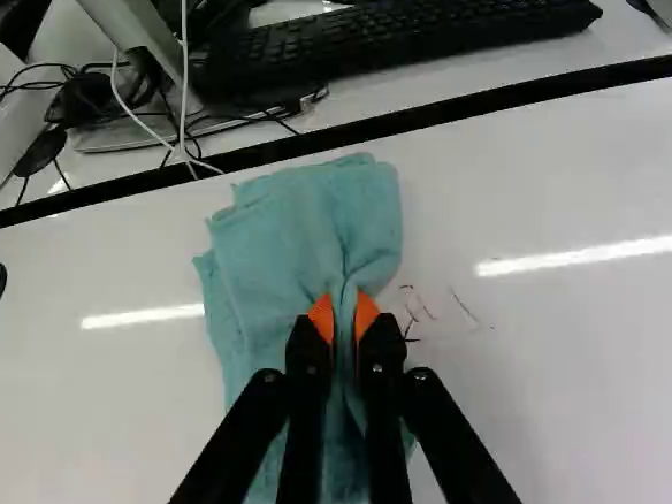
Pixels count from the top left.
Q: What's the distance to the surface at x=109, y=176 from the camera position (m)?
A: Roughly 0.336 metres.
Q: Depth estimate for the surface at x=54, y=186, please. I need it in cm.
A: 35.0 centimetres, roughly.
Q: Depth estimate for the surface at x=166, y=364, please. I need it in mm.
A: The surface at x=166, y=364 sits about 223 millimetres away.
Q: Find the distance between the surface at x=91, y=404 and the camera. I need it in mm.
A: 220 millimetres, roughly.
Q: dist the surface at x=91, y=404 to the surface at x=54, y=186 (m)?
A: approx 0.291 metres
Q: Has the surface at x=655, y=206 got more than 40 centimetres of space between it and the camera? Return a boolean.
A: false
